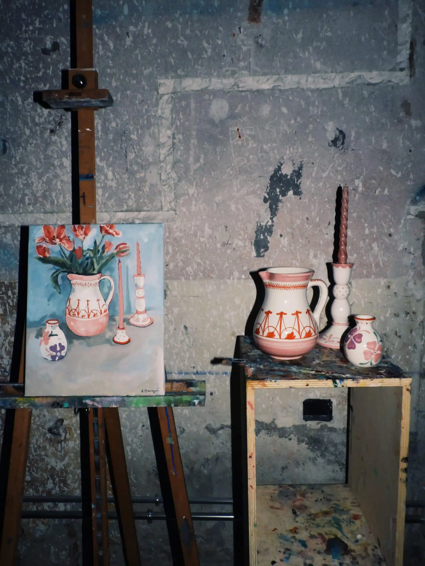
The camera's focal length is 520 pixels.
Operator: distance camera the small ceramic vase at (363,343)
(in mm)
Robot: 1219 millimetres
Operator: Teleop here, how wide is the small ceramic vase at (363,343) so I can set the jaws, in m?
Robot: 0.087 metres
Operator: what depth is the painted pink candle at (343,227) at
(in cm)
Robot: 135.1 centimetres
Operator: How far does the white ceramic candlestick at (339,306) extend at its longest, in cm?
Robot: 21.9 centimetres
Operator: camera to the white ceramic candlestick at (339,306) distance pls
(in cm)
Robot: 135.2 centimetres
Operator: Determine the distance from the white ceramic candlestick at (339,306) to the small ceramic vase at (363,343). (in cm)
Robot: 15.6 centimetres
